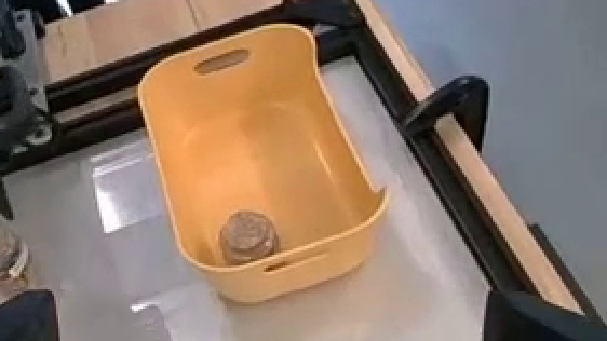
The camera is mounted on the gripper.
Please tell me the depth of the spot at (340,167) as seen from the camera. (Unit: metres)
Approximately 0.559 metres.

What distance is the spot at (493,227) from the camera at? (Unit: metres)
Approximately 0.523 metres.

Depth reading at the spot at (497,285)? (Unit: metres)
Approximately 0.499 metres.

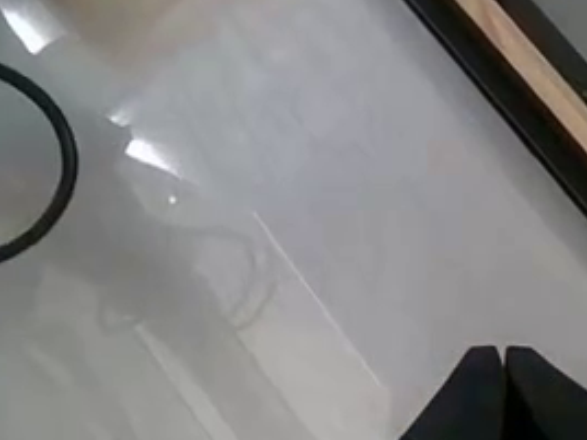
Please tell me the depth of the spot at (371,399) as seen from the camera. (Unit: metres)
Approximately 0.406 metres.

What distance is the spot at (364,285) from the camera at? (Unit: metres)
Approximately 0.422 metres.

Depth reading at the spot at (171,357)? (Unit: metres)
Approximately 0.439 metres.

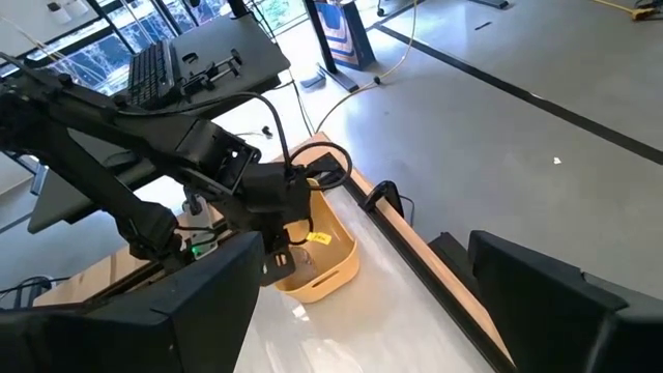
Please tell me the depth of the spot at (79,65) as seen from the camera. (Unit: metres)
Approximately 2.689 metres.

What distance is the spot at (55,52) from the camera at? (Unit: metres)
Approximately 2.505 metres.

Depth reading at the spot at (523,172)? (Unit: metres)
Approximately 1.622 metres.

